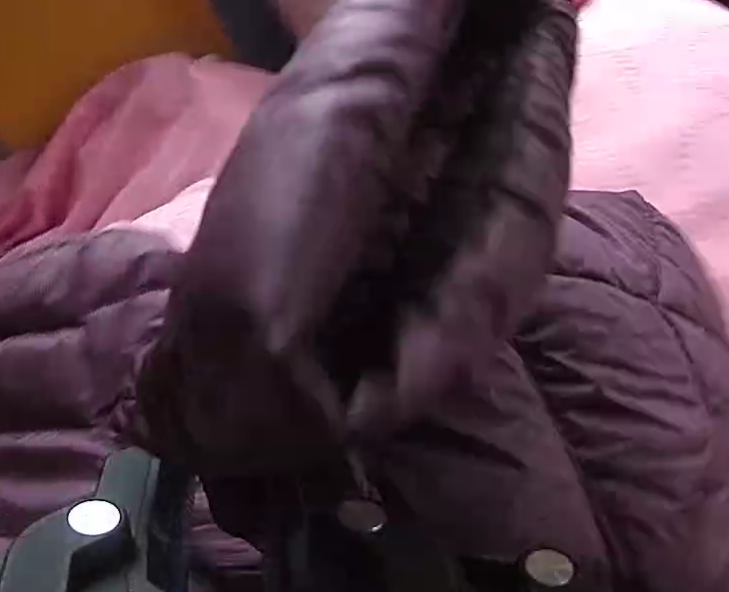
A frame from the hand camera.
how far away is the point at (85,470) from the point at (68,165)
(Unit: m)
approximately 0.640 m
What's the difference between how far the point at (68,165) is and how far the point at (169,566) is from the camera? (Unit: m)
approximately 0.693 m
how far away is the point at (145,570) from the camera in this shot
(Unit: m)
approximately 0.073 m
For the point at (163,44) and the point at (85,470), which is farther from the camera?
the point at (163,44)
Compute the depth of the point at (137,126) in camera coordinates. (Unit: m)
approximately 0.751 m
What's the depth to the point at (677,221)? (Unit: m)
approximately 0.293 m
